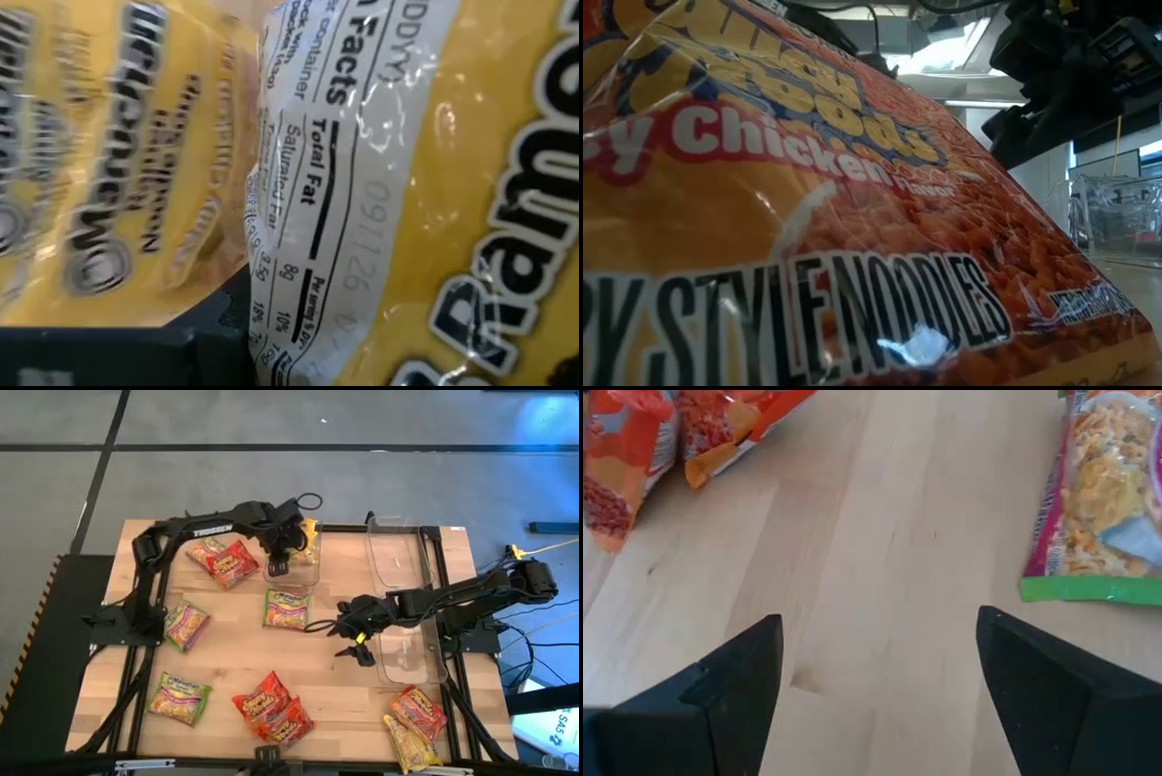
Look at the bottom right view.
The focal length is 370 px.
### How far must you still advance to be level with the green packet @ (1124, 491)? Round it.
8 cm

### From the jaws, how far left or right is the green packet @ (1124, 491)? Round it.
Right by 12 cm

